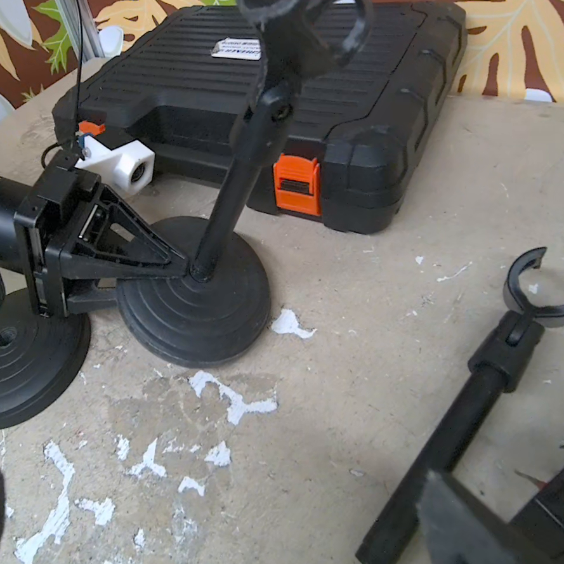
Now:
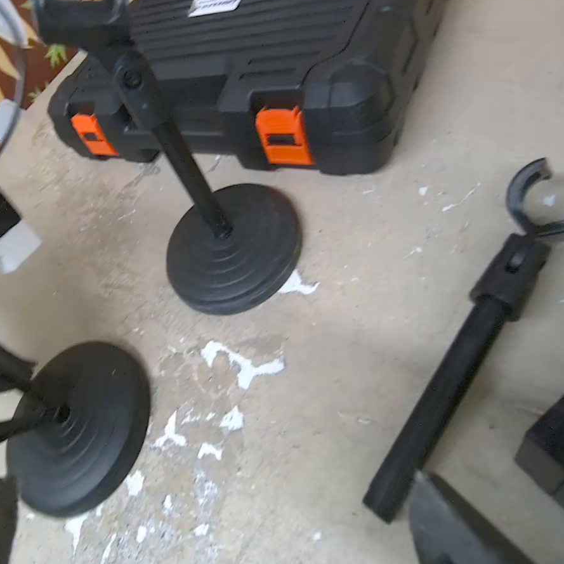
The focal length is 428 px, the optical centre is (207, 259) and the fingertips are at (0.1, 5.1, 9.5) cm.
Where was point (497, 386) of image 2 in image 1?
[487, 454]
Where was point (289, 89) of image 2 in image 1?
[312, 141]
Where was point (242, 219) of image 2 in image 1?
[245, 254]
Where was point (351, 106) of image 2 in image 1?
[370, 168]
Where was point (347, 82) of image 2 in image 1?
[369, 146]
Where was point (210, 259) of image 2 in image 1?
[210, 287]
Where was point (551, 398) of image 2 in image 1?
[542, 471]
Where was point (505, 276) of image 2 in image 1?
[505, 349]
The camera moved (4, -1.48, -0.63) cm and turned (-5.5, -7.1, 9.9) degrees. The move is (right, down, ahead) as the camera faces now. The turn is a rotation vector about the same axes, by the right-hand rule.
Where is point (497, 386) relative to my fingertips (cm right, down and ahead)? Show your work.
In image 1: (487, 454)
Lens distortion: small
Without the rotation = (487, 454) rotated by (5.5, 7.1, -9.9) degrees = (587, 365)
Parallax in x = 587 - 497 = 90 px
Pixels from centre = 587 - 207 = 380 px
Depth = (focal length × move right - pixels from centre × move ahead) / parallax = (428 × 4 - 380 × (-0.63)) / 90 = (1712 - (-239.4)) / 90 = 1951.4 / 90 = 21.7 cm
Right of the camera ≈ 14.8 cm
Down from the camera ≈ 6.0 cm
From the fingertips = (right, down, depth) - fingertips = (14.8, 6.0, 21.7) - (0.1, 5.1, 9.5) = (14.7, 0.9, 12.2) cm
Would the fingertips close on that exact spot? no
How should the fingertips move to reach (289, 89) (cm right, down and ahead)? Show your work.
In image 1: (312, 141)
Lens distortion: small
Without the rotation = (312, 141) rotated by (5.5, 7.1, -9.9) degrees = (347, 68)
Parallax in x = 347 - 289 = 58 px
Pixels from centre = 347 - 207 = 140 px
Depth = (focal length × move right - pixels from centre × move ahead) / parallax = (428 × 4 - 140 × (-0.63)) / 58 = (1712 - (-88.2)) / 58 = 1800.2 / 58 = 31.0 cm
Right of the camera ≈ 6.0 cm
Down from the camera ≈ -11.5 cm
From the fingertips = (right, down, depth) - fingertips = (6.0, -11.5, 31.0) - (0.1, 5.1, 9.5) = (5.9, -16.6, 21.5) cm
Would the fingertips close on that exact spot? no
